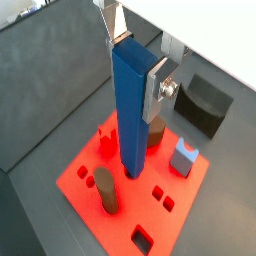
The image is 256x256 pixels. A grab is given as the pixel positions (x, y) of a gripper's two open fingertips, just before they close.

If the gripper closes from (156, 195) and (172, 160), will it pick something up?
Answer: No

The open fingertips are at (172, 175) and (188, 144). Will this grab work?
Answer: Yes

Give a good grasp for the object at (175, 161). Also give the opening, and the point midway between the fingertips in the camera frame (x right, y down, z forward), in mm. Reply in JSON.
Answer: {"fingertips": [[175, 175], [187, 147]], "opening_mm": 57, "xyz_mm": [114, 48, 313]}

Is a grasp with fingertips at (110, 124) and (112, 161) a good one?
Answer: Yes

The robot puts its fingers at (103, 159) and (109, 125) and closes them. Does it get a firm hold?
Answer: Yes

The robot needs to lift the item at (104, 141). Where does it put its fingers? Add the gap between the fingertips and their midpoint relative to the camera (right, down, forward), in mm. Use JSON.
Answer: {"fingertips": [[96, 146], [121, 138]], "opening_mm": 56, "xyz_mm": [-34, 22, 335]}

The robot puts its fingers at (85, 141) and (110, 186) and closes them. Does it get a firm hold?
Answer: No

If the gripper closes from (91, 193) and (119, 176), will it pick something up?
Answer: Yes

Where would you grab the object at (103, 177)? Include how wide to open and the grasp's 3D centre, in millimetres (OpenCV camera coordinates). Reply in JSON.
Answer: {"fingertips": [[93, 198], [119, 177]], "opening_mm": 46, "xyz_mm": [-28, 68, 242]}

